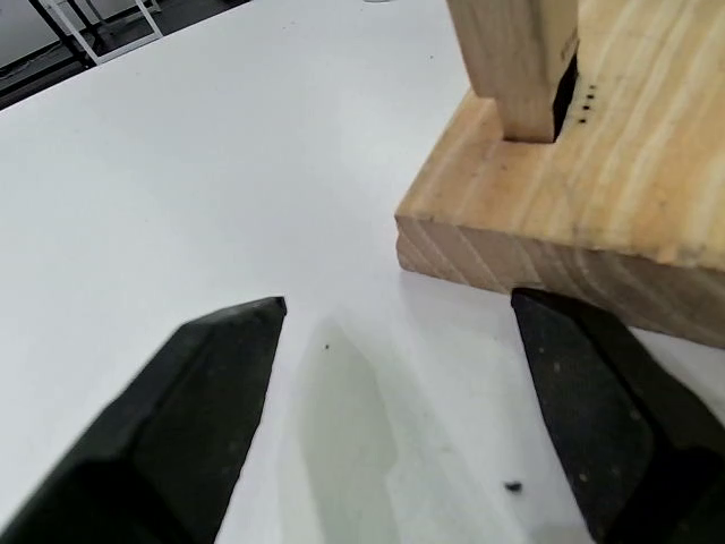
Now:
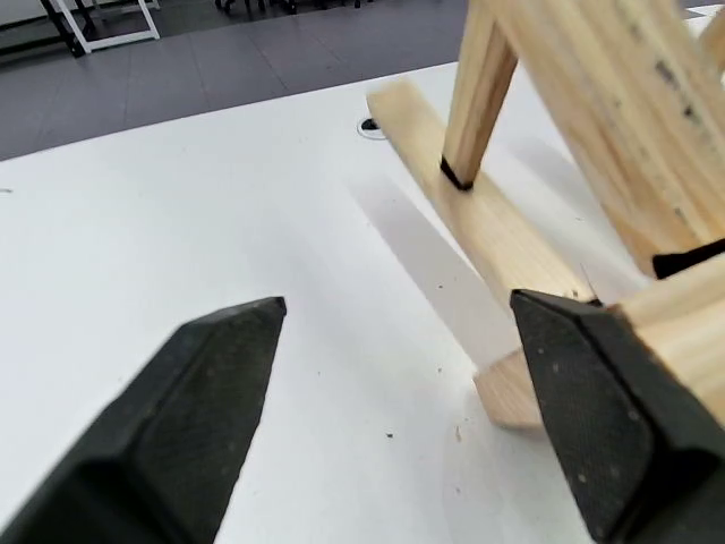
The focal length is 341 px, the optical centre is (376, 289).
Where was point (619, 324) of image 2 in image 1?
on the gripper
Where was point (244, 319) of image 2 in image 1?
on the gripper
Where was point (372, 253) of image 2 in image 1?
hidden
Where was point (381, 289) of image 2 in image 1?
hidden
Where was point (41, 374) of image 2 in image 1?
out of view
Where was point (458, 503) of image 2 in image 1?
out of view
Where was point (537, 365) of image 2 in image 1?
on the gripper
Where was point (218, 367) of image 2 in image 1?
on the gripper
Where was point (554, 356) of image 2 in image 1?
on the gripper
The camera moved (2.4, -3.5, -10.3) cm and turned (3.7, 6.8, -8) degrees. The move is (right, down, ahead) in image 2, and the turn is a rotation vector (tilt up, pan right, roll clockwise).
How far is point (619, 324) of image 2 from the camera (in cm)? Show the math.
Same point in image 1: it moves with the camera, so can't triangulate
Depth: about 6.6 cm
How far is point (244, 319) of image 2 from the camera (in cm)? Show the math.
Same point in image 1: it moves with the camera, so can't triangulate
Depth: about 7.8 cm
